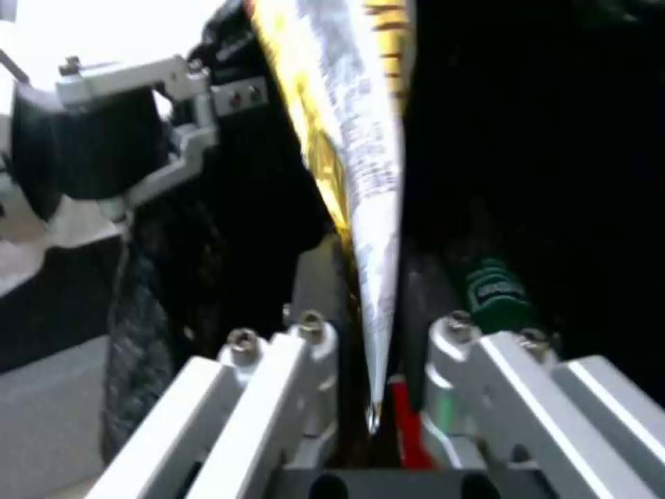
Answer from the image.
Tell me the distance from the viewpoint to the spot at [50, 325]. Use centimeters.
50.5 centimeters.

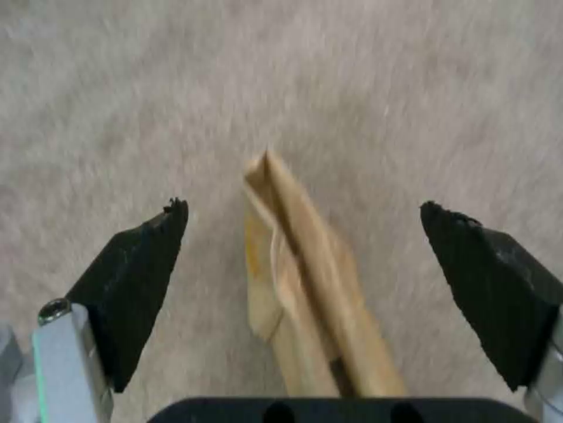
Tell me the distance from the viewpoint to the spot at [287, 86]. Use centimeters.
26.1 centimeters.

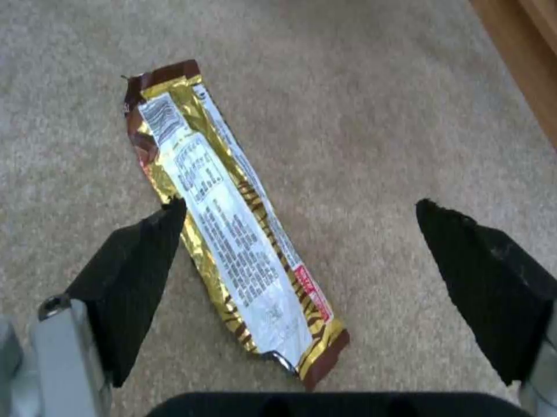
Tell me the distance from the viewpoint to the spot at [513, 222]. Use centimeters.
31.6 centimeters.

